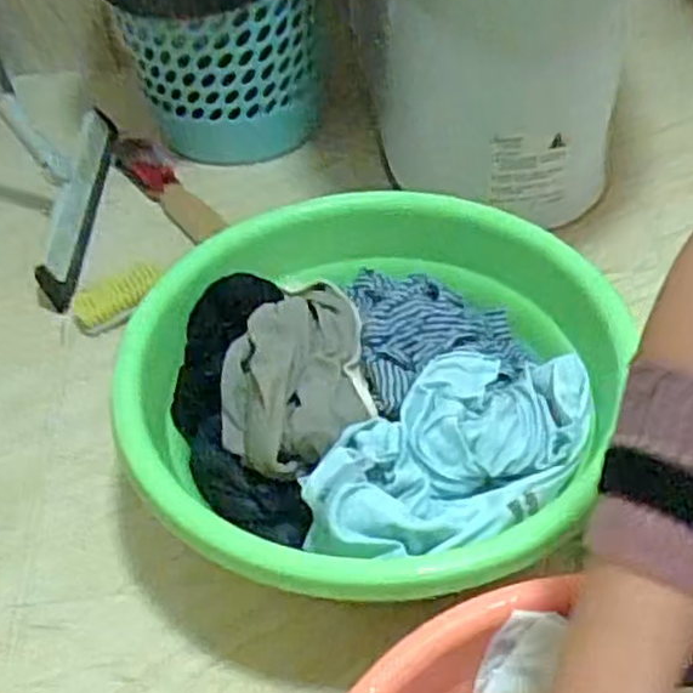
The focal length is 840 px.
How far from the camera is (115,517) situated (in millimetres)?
658

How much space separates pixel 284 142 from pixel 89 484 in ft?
1.499

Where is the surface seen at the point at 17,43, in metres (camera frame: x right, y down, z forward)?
(-0.403, -0.371, 1.105)

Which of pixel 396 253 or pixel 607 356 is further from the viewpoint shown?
pixel 396 253

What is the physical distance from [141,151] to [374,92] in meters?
0.272

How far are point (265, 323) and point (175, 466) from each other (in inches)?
5.11

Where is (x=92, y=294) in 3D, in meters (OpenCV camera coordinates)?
(-0.230, -0.046, 0.793)

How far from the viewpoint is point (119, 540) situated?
643mm

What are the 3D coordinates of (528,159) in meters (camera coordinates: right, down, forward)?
(0.177, -0.179, 0.821)

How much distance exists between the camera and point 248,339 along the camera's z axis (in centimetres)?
61.8

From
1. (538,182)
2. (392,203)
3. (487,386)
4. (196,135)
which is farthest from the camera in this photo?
(196,135)

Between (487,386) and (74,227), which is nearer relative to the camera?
(487,386)

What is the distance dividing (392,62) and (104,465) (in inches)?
19.92

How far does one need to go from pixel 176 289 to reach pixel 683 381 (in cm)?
41.9

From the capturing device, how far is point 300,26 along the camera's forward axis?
2.896 ft

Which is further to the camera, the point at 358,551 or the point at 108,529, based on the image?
the point at 108,529

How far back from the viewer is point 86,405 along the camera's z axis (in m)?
0.747

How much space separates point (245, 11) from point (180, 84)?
114 millimetres

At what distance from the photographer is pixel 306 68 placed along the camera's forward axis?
3.018 ft

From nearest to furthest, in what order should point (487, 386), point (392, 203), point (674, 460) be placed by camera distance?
point (674, 460) → point (487, 386) → point (392, 203)

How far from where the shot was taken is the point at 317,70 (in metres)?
0.923

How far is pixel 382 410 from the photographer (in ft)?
1.912

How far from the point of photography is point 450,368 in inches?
24.11
